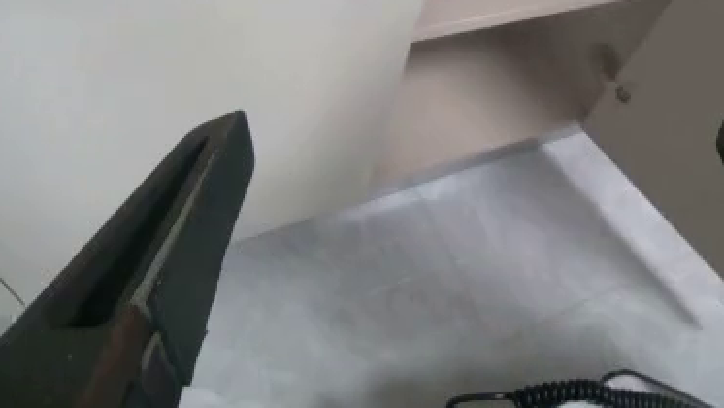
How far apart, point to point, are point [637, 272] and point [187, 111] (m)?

0.734

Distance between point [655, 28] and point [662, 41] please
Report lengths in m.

0.021

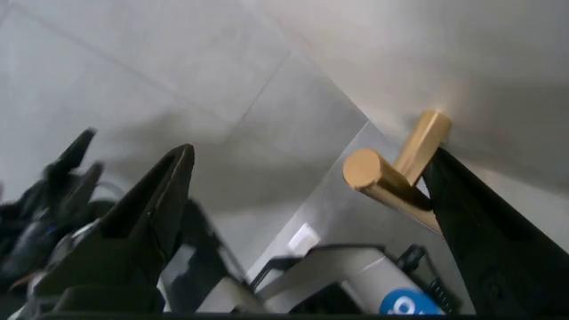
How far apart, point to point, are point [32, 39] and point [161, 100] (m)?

0.187

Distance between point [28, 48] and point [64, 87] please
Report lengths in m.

0.065

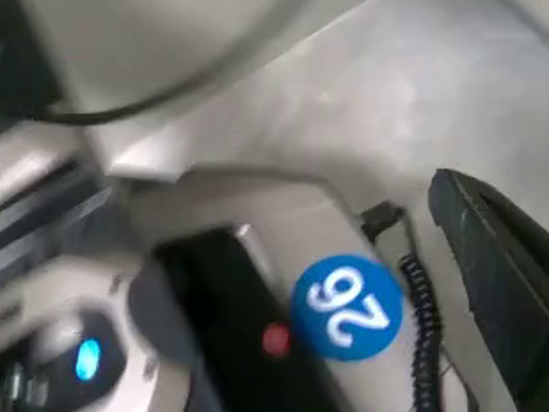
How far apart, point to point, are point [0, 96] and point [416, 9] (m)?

0.661

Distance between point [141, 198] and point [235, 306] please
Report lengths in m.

0.175

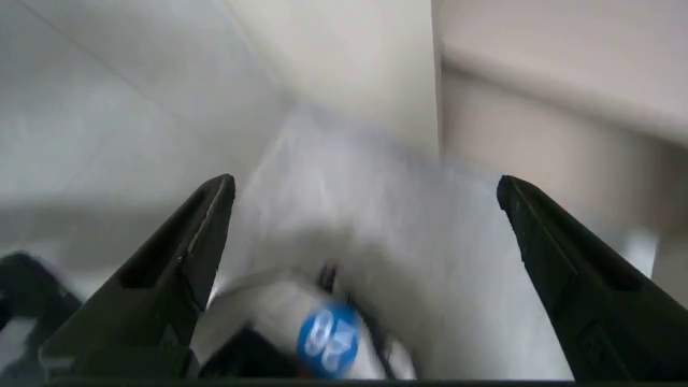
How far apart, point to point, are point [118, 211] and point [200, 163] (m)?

0.183

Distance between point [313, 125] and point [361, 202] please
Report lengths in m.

0.245

